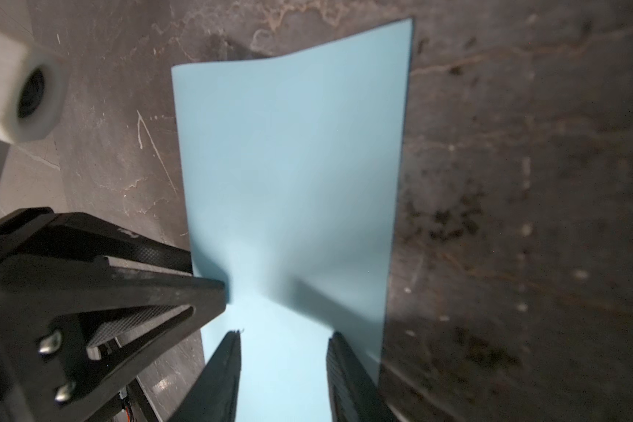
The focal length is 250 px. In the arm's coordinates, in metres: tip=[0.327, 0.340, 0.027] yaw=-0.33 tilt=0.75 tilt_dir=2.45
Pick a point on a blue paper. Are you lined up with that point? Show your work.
Blue paper: at (290, 125)
Going straight down, the gripper lands at: (299, 327)
Offset right in the image ≈ -0.004 m
Offset up in the image ≈ 0.076 m
Image right, in the arm's axes = (cos(yaw), sin(yaw)) = (cos(-0.33), sin(-0.33)) = (0.946, -0.324)
Image up, in the arm's axes = (-sin(yaw), cos(yaw)) = (0.324, 0.946)
Move = offset right × image right + offset up × image up = -0.004 × (0.946, -0.324) + 0.076 × (0.324, 0.946) = (0.021, 0.073) m
Target = tip + move = (0.327, 0.340) + (0.021, 0.073) = (0.348, 0.413) m
Length of the move = √(0.021² + 0.073²) = 0.076 m
Lined up (within 0.02 m)? 0.076 ≥ 0.02, so no
